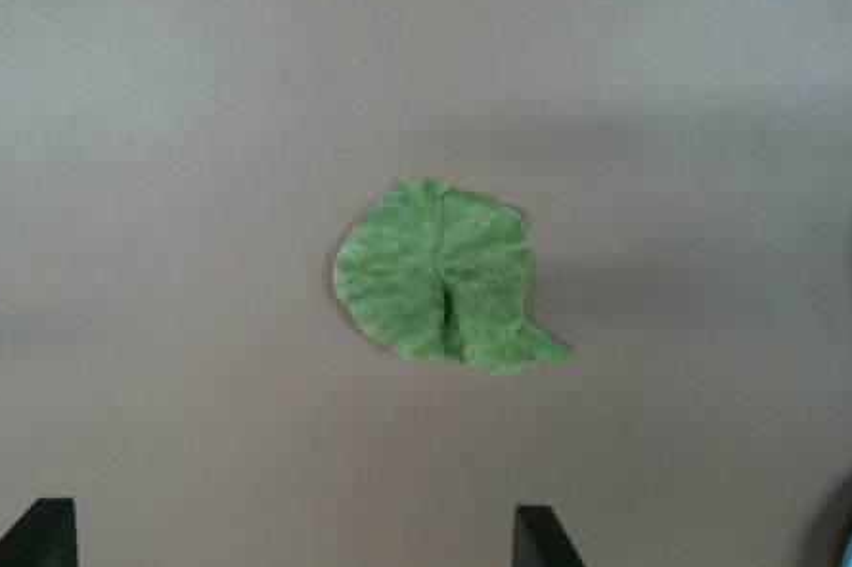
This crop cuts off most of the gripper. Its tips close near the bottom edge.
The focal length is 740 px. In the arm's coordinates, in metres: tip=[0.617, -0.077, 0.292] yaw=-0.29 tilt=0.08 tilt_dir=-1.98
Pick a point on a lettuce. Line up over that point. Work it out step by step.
Lettuce: pixel (429, 276)
Going straight down, the gripper lands at: (330, 284)
Gap right in the picture ≈ 0.059 m
Gap up in the picture ≈ 0.005 m
Picture right, in the arm's axes = (cos(yaw), sin(yaw)) = (cos(-0.29), sin(-0.29)) = (0.958, -0.286)
Picture up, in the arm's axes = (-sin(yaw), cos(yaw)) = (0.286, 0.958)
Move = gap right × picture right + gap up × picture up = 0.059 × (0.958, -0.286) + 0.005 × (0.286, 0.958) = (0.058, -0.012) m
Target = tip + move = (0.617, -0.077) + (0.058, -0.012) = (0.675, -0.089) m
Distance to move = √(0.058² + (-0.012)²) = 0.059 m
Already lined up (within 0.02 m)? 0.059 ≥ 0.02, so no
